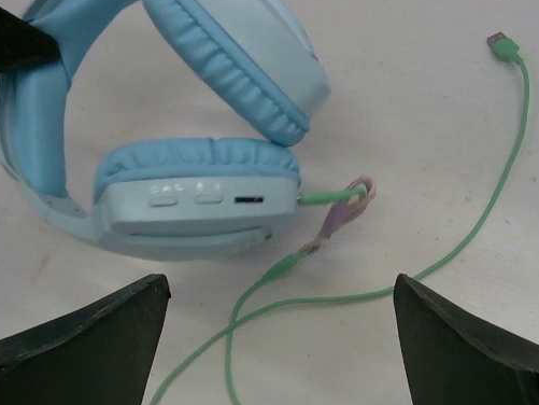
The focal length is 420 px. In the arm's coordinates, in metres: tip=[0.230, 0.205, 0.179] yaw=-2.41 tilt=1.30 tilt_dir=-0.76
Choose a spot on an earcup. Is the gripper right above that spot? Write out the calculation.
Earcup: at (185, 24)
Going straight down, the gripper lands at: (350, 352)
Gap right in the image ≈ -0.038 m
Gap up in the image ≈ 0.113 m
Image right, in the arm's axes = (cos(yaw), sin(yaw)) = (cos(-2.41), sin(-2.41)) = (-0.744, -0.668)
Image up, in the arm's axes = (-sin(yaw), cos(yaw)) = (0.668, -0.744)
Move = gap right × image right + gap up × image up = -0.038 × (-0.744, -0.668) + 0.113 × (0.668, -0.744) = (0.104, -0.059) m
New position = tip + move = (0.230, 0.205) + (0.104, -0.059) = (0.334, 0.146) m
Length of the move = √(0.104² + (-0.059)²) = 0.120 m
Lined up (within 0.02 m)? 0.120 ≥ 0.02, so no
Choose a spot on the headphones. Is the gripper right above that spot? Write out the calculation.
Headphones: at (173, 198)
Going straight down, the gripper lands at: (350, 352)
Gap right in the image ≈ -0.055 m
Gap up in the image ≈ 0.048 m
Image right, in the arm's axes = (cos(yaw), sin(yaw)) = (cos(-2.41), sin(-2.41)) = (-0.744, -0.668)
Image up, in the arm's axes = (-sin(yaw), cos(yaw)) = (0.668, -0.744)
Move = gap right × image right + gap up × image up = -0.055 × (-0.744, -0.668) + 0.048 × (0.668, -0.744) = (0.073, 0.001) m
New position = tip + move = (0.230, 0.205) + (0.073, 0.001) = (0.303, 0.206) m
Length of the move = √(0.073² + 0.001²) = 0.073 m
Lined up (within 0.02 m)? 0.073 ≥ 0.02, so no
